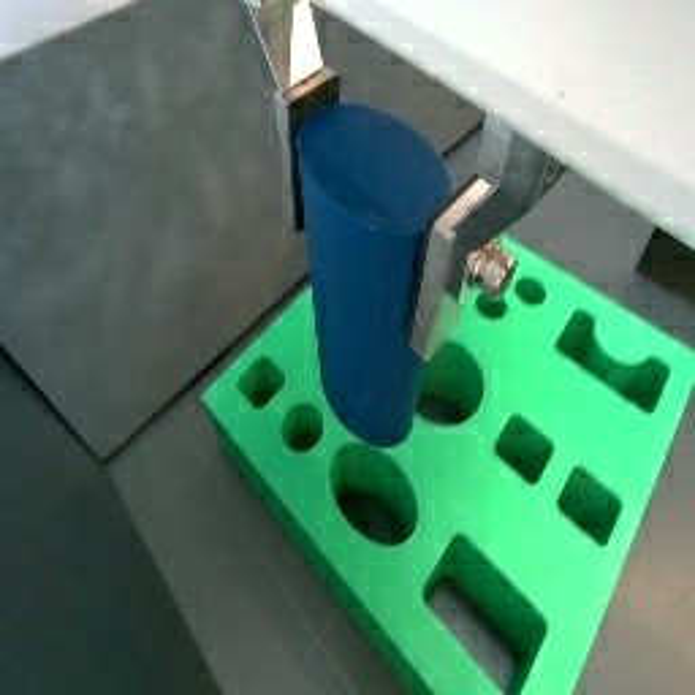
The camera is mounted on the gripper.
Taking 0.25 m as the threshold, is pixel (164,392) beyond it from the camera? Answer yes or no. -> yes
What is the distance between pixel (156,612) and pixel (590,443), measured point to point, in meters? No need to be exact. Reply in plain English. -> That's roughly 0.26 m.
Which one's nearer, pixel (604,245) or pixel (541,321)? Reply in plain English. -> Pixel (541,321) is nearer.
Depth estimate for pixel (359,647), please. [meters] No need to be exact. Reply in plain English. -> It's 0.25 m away.
Distance from camera: which is greater, pixel (590,443) or pixel (172,329)? Reply in plain English. -> Pixel (172,329) is the farther one.
How far does pixel (156,612) lie from the point of view of this shot, in meters? No need to be exact. Reply in plain English. -> The camera is 0.24 m from pixel (156,612).
Distance of pixel (541,321) relative to pixel (604,245), in meters? No need to be exact. Reply in plain English. -> Around 0.16 m.
How far is pixel (172,329) from pixel (359,647), in meters? No need to be exact. Reply in plain English. -> 0.22 m
